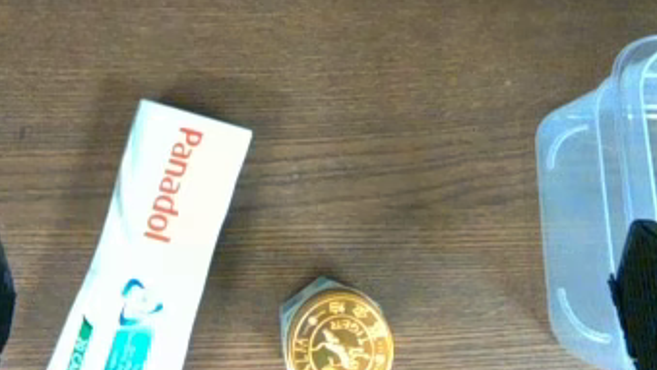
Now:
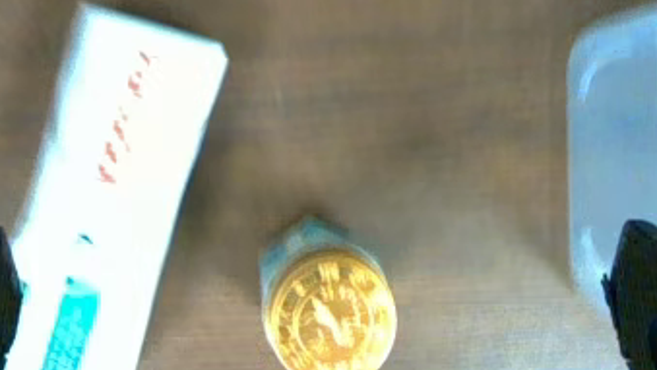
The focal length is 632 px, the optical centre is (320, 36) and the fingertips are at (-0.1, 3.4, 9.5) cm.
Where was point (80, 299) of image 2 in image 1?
[132, 336]
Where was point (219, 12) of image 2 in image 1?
[247, 103]
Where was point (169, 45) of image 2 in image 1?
[207, 125]
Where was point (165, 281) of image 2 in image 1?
[200, 323]
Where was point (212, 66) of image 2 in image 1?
[239, 138]
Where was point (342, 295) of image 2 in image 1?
[347, 324]
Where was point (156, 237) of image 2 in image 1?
[193, 281]
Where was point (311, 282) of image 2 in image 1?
[321, 313]
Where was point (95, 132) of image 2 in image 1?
[145, 196]
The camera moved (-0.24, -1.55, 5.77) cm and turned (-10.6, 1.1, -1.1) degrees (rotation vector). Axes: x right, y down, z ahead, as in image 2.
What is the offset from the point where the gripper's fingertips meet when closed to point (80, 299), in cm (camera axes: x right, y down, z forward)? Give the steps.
Same point in image 1: (132, 336)
Lens distortion: small
Corrected for the turn = (132, 336) rotated by (10.6, -1.1, 1.1) degrees = (127, 201)
Shift in y = 201 − 299 = -98 px
Pixels from centre = 201 − 36 = 165 px
Depth = (focal length × move down − pixels from centre × move ahead) ÷ shift = (632 × (-1.55) − 165 × 5.77) ÷ (-98) = (-979.6 − 952.05) ÷ (-98) = -1931.65 ÷ (-98) = 19.7 cm
Right of the camera ≈ -7.6 cm
Down from the camera ≈ 8.3 cm
From the fingertips = (right, down, depth) − fingertips = (-7.6, 8.3, 19.7) − (-0.1, 3.4, 9.5) = (-7.5, 4.9, 10.2) cm
Between the fingers? no
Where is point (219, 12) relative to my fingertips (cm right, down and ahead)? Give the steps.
Same point in image 1: (247, 103)
Lens distortion: small
Corrected for the turn = (247, 103) rotated by (10.6, -1.1, 1.1) degrees = (235, -16)
Shift in y = -16 − 12 = -28 px
Pixels from centre = -16 − 36 = -52 px
Depth = (focal length × move down − pixels from centre × move ahead) ÷ shift = (632 × (-1.55) − (-52) × 5.77) ÷ (-28) = (-979.6 − (-300.04)) ÷ (-28) = -679.56 ÷ (-28) = 24.3 cm
Right of the camera = (x − centre x) × depth ÷ focal length = (219 − 320) × 24.3 ÷ 632 = -3.9 cm
Down from the camera = (y − centre y) × depth ÷ focal length = (12 − 36) × 24.3 ÷ 632 = -0.9 cm
From the fingertips = (right, down, depth) − fingertips = (-3.9, -0.9, 24.3) − (-0.1, 3.4, 9.5) = (-3.8, -4.3, 14.8) cm
Between the fingers? no
